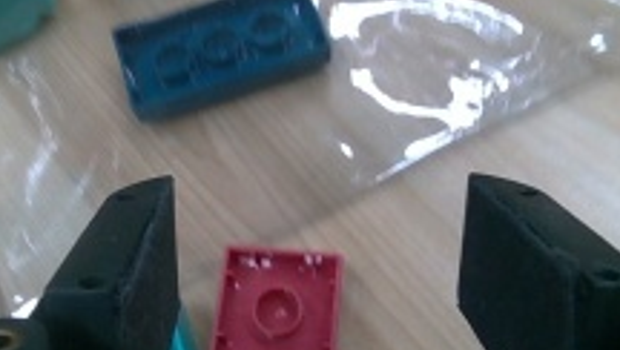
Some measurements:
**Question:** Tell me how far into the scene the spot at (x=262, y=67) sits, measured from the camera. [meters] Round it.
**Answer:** about 0.19 m

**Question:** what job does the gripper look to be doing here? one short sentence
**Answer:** It looks like it's lining up to pick up a red toy brick.

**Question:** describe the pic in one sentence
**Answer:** Two black gripper fingers over a light wood-look surface, with an upside-down red brick between them, a dark blue brick further back and shiny clear plastic lying around.

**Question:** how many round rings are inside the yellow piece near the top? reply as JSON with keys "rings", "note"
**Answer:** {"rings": 3, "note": "the piece near the top is dark blue, not yellow"}

